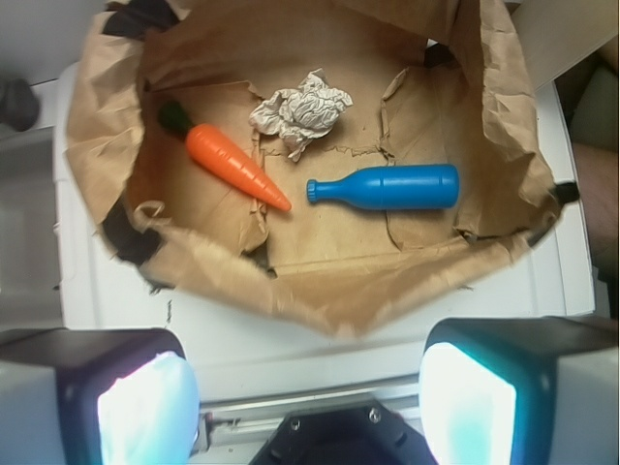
The distance from the camera to the surface at x=43, y=275 is 11.5 inches.
Looking at the surface at x=587, y=221 and the surface at x=363, y=39, what sits nearer the lens is the surface at x=363, y=39.
The surface at x=334, y=264 is at a depth of 10.0 inches.
Straight-line distance, the surface at x=43, y=275 to the surface at x=587, y=221: 23.3 inches.
